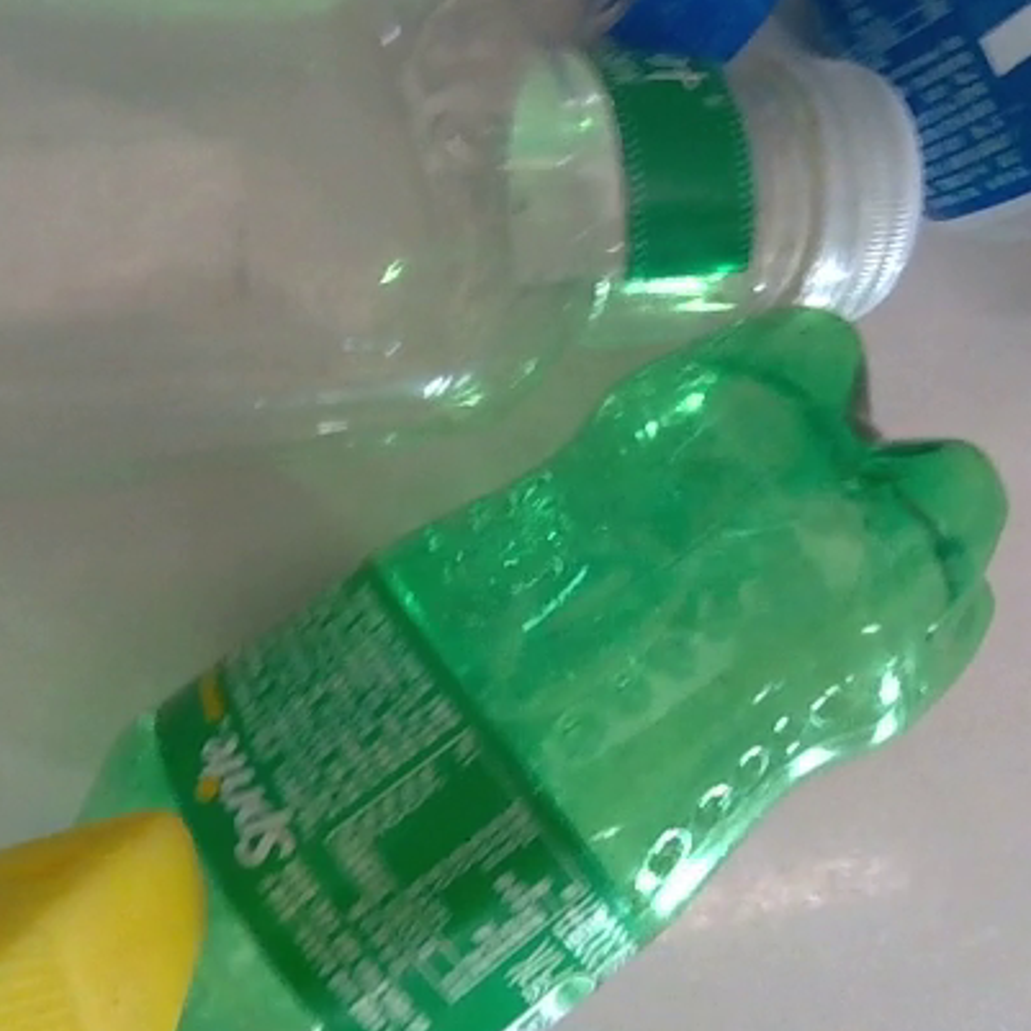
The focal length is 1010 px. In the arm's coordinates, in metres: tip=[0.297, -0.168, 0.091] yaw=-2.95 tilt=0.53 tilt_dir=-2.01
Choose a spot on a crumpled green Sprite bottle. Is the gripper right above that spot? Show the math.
Crumpled green Sprite bottle: at (554, 772)
Spot straight below the gripper: (575, 810)
Error right in the image ~ -0.002 m
Error up in the image ~ 0.004 m
Image right, in the arm's axes = (cos(yaw), sin(yaw)) = (cos(-2.95), sin(-2.95)) = (-0.982, -0.190)
Image up, in the arm's axes = (-sin(yaw), cos(yaw)) = (0.190, -0.982)
Move = error right * image right + error up * image up = -0.002 * (-0.982, -0.190) + 0.004 * (0.190, -0.982) = (0.003, -0.004) m
Goal = tip + move = (0.297, -0.168) + (0.003, -0.004) = (0.300, -0.172) m
Distance to move = sqrt(0.003**2 + (-0.004)**2) = 0.005 m
Lined up (within 0.02 m)? 0.005 < 0.02, so yes
